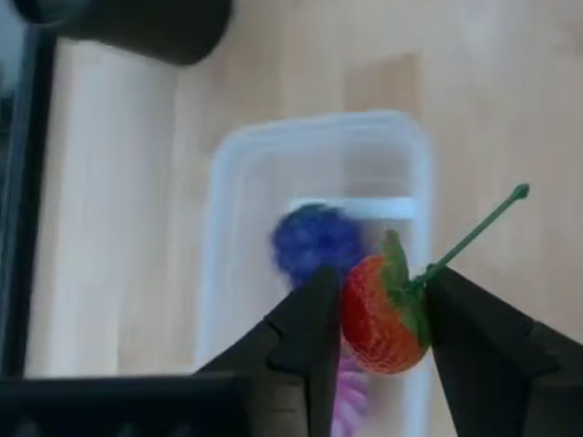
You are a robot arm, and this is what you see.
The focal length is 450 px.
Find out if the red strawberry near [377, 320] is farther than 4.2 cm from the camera Yes.
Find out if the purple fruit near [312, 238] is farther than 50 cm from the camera No.
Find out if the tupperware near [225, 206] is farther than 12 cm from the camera Yes.
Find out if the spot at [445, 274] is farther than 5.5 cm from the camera Yes.
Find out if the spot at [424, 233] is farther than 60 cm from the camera No.
